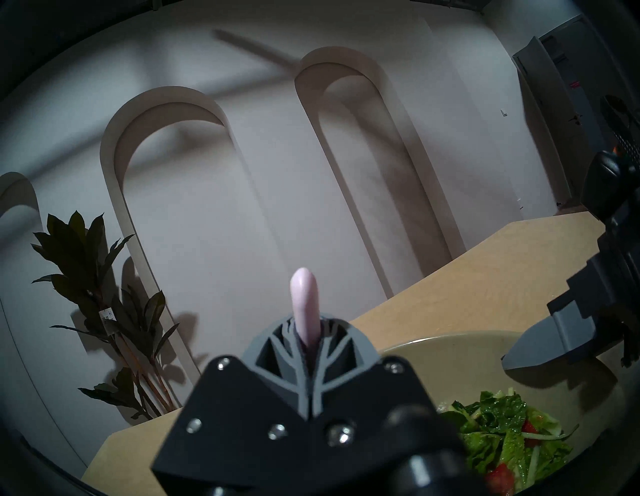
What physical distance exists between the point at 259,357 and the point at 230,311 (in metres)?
1.73

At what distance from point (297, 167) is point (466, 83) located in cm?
233.2

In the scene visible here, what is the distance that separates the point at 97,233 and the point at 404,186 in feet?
7.34

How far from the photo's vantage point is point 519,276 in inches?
16.58

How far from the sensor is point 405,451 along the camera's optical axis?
4.6 centimetres

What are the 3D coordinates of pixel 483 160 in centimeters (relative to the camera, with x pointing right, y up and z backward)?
(162.3, 87.6, -218.8)

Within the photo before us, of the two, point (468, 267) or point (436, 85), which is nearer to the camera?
point (468, 267)

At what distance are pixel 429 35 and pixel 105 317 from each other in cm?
353.8

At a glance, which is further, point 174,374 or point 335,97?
point 335,97

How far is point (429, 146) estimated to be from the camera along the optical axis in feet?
6.60

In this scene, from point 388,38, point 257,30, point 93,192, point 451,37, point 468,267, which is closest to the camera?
point 468,267

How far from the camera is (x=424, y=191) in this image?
2.20m

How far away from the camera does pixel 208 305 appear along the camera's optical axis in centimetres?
162.5

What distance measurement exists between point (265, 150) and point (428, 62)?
1.87 m

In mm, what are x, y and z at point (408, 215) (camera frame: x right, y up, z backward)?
(803, 299, -2130)

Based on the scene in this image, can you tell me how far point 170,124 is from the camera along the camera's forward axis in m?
1.57

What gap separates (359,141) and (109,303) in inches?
84.48

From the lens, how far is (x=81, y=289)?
98.7 cm

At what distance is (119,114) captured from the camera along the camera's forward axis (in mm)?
1328

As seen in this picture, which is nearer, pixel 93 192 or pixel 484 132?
pixel 93 192

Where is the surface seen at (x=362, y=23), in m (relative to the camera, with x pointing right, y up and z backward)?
(0.392, 2.030, -1.852)

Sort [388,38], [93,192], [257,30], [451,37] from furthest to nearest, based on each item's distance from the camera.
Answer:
[451,37] > [388,38] > [257,30] > [93,192]

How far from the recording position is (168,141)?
157.2 cm
